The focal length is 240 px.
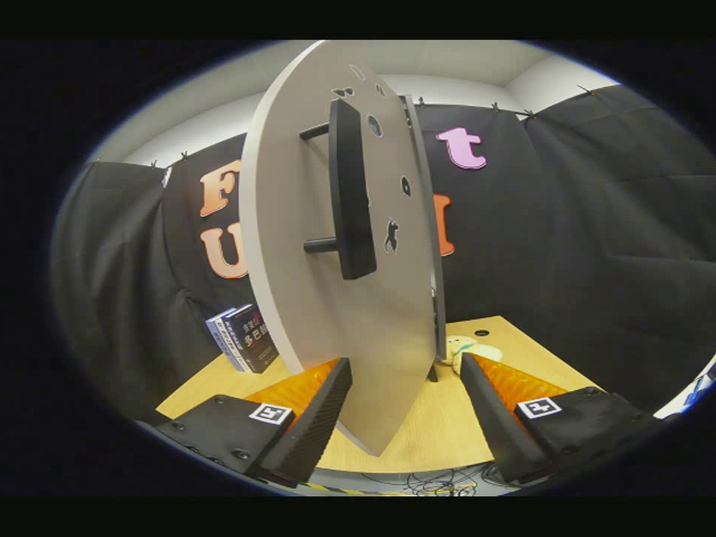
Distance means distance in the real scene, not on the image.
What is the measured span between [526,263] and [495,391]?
3.678ft

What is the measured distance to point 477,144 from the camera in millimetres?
952

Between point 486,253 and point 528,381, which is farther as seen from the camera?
point 486,253

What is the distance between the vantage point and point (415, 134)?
1.524ft

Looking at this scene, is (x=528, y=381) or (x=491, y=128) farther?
(x=491, y=128)

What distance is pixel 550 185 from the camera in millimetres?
876

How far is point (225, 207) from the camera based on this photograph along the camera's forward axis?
1.032 meters

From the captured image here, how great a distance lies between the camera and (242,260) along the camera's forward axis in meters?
1.046

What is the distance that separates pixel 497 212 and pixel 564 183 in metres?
0.424

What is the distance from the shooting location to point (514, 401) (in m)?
0.077

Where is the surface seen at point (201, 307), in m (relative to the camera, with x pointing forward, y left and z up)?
(1.062, 0.822, -0.213)

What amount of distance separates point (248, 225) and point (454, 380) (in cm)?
63.4

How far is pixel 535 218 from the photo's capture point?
920mm

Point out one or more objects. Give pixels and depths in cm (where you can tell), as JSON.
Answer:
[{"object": "table", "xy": [435, 425], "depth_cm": 39.9}, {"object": "soft toy", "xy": [471, 349]}, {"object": "black handle", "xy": [351, 194]}, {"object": "books", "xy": [244, 340], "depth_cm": 67.9}, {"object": "cabinet door", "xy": [323, 297]}]

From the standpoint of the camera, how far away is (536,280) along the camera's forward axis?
94.3cm

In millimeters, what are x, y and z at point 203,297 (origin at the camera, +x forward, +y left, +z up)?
(1074, 812, -154)

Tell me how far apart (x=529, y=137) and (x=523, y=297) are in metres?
1.022

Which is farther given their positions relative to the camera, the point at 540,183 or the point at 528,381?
the point at 540,183
